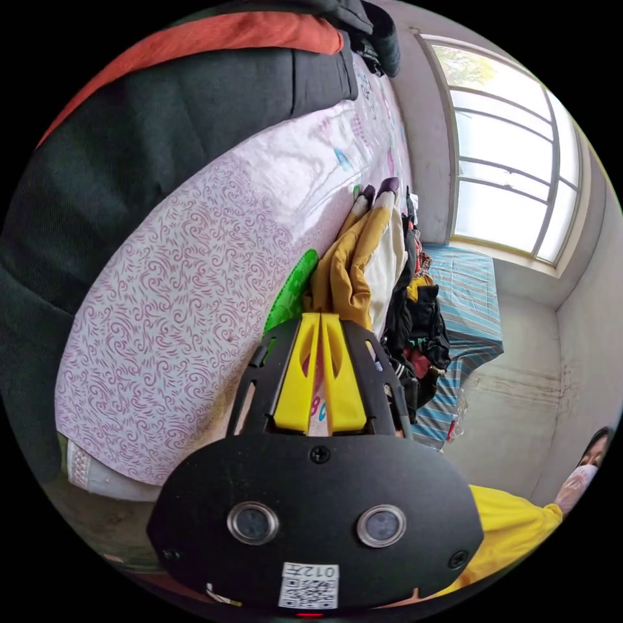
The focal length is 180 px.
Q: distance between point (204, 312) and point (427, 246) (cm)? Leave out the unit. 392.9
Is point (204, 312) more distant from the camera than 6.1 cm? yes
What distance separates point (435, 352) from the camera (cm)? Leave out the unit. 139.1
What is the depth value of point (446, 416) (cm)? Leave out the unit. 161.8
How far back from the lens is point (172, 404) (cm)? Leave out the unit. 11.6
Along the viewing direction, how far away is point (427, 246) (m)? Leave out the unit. 3.004
